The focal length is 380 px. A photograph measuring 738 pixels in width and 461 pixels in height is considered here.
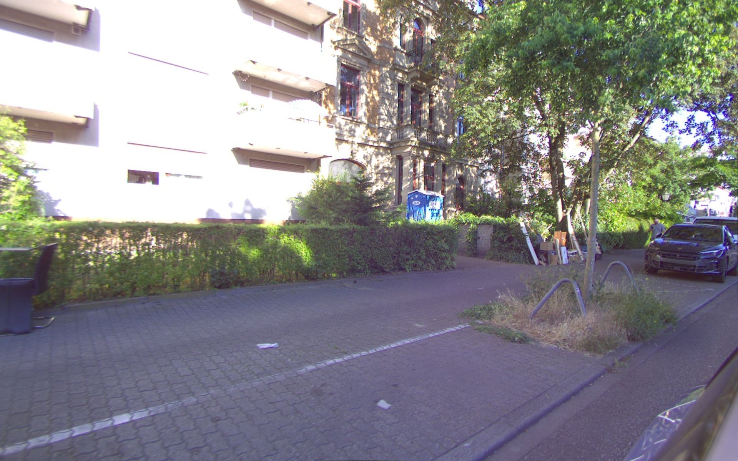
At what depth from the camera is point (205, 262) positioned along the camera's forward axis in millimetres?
6368

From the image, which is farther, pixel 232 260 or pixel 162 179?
pixel 162 179

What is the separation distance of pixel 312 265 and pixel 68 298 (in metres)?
3.81

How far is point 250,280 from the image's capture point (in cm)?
704

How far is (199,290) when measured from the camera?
6.36 meters

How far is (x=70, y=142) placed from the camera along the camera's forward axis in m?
11.0

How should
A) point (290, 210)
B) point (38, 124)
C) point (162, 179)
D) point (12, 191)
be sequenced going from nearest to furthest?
point (12, 191)
point (38, 124)
point (162, 179)
point (290, 210)

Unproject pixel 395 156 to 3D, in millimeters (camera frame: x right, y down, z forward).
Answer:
(1549, -3276, 18778)

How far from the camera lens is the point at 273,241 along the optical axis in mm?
7037

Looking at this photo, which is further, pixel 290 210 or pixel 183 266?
pixel 290 210

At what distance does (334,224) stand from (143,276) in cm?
389

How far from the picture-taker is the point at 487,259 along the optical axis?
1302 cm

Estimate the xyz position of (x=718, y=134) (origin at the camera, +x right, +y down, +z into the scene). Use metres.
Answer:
(17.93, -4.46, 19.29)

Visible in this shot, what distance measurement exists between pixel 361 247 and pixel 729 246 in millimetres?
10425

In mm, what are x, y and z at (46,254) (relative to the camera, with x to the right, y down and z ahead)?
(-3945, 337, 4736)

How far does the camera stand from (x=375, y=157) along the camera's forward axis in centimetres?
1838

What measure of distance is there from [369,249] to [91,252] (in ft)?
17.0

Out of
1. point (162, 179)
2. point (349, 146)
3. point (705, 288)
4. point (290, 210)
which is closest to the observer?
point (705, 288)

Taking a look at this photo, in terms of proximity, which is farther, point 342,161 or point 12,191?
point 342,161

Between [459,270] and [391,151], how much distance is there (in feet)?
32.3

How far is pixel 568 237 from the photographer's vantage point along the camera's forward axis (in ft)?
49.8

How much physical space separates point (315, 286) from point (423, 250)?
3439mm

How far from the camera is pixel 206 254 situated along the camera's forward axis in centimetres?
649
